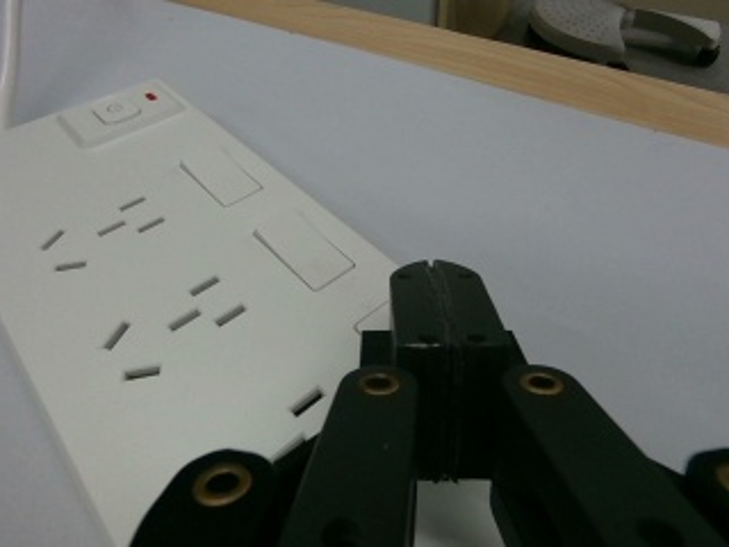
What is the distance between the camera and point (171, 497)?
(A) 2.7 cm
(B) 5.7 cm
B
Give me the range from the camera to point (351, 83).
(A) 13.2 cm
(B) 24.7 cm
B
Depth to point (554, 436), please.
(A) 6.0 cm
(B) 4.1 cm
A
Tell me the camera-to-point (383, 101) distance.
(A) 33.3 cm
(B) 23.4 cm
B
